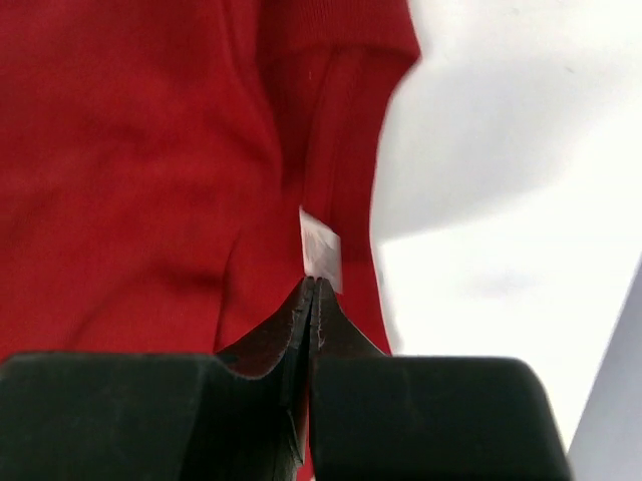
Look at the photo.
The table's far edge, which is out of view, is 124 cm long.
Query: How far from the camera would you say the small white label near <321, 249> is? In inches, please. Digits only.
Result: 6.0
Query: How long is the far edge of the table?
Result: 124 cm
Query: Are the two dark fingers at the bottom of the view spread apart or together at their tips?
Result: Together at the tips
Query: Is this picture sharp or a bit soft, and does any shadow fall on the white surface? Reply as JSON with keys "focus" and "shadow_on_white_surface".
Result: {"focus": "a bit soft", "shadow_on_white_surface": true}
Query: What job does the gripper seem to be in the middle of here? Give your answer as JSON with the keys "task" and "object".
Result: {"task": "handling or folding fabric", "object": "red cloth or garment"}
